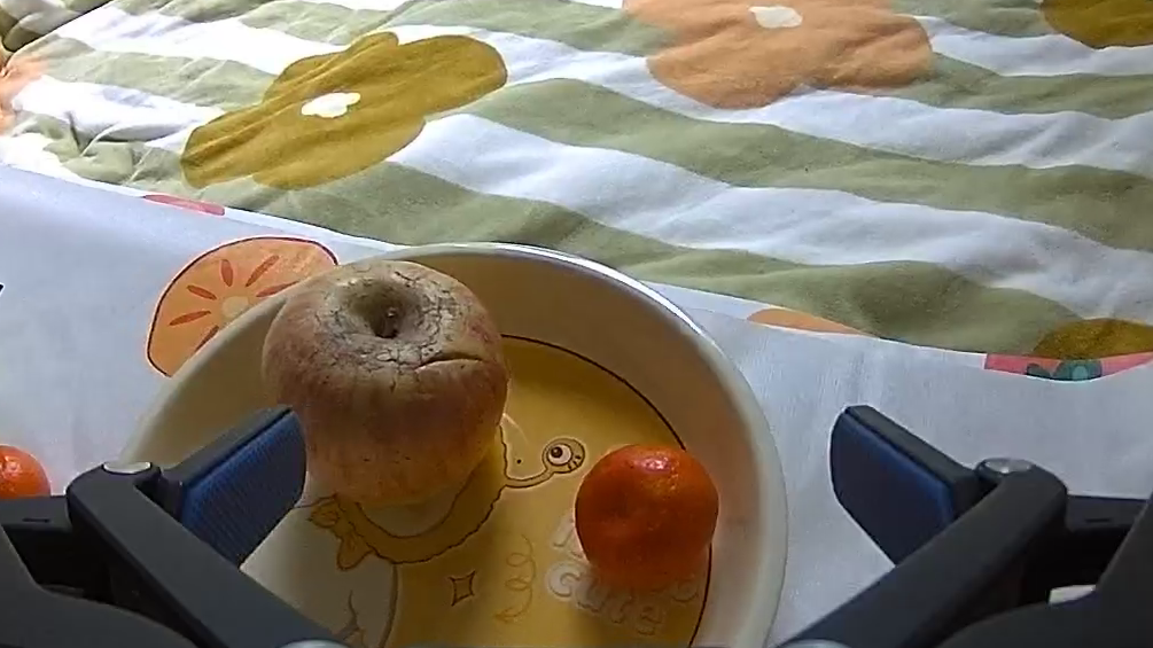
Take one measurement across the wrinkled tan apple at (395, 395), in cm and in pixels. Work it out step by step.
Real span ≈ 7.0 cm
Edge pixels: (350, 265), (430, 496)
Span in pixels = √((430 − 350)² + (496 − 265)²) = 244 px
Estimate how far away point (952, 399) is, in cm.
25.6
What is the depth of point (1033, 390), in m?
0.251
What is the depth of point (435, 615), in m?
0.223
